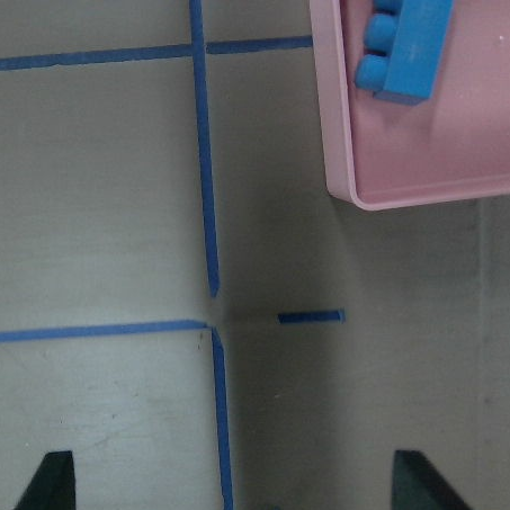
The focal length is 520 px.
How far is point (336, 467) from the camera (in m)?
0.490
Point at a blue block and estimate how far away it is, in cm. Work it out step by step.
Pixel: (404, 38)
Edges: (365, 37), (441, 55)
Apparent span = sqrt((441 - 365)^2 + (55 - 37)^2) = 78 px
Actual span ≈ 5.9 cm
Distance from the camera = focal length * actual span / apparent span = 520 * 5.9 / 78 = 39.3 cm
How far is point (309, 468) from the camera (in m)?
0.490
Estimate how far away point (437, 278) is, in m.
0.466
